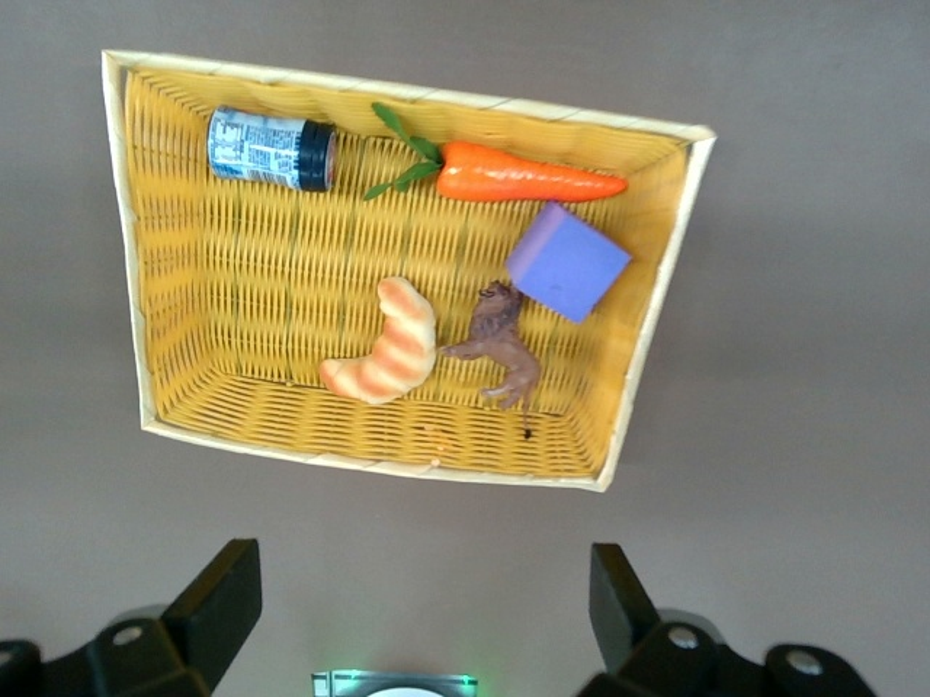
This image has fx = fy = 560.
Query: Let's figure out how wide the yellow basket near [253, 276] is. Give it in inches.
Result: Best guess: 14.9 inches.
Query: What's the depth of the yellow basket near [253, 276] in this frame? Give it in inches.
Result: Approximately 18.1 inches.
